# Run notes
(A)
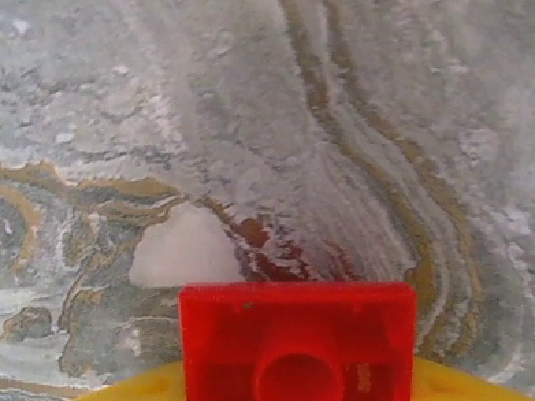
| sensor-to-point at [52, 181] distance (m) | 0.095 |
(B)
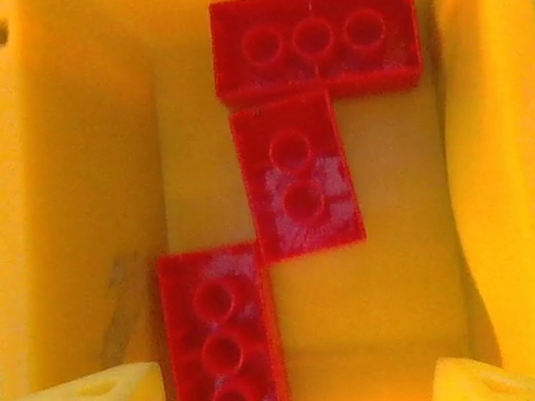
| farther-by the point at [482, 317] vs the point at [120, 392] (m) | 0.067 |
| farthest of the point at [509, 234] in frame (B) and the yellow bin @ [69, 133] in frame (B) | yellow bin @ [69, 133] in frame (B) |
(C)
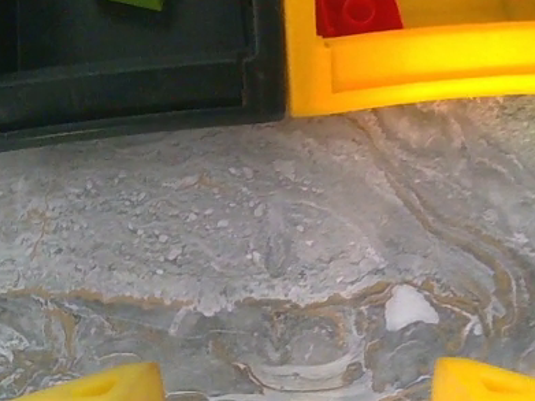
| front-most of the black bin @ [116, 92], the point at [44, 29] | black bin @ [116, 92] |
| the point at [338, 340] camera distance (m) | 0.212 |
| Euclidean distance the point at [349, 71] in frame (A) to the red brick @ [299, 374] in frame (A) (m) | 0.048 |
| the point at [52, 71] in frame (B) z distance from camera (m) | 0.134 |
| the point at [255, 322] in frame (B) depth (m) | 0.163 |
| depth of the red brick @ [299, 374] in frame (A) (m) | 0.077 |
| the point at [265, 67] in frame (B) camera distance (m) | 0.165 |
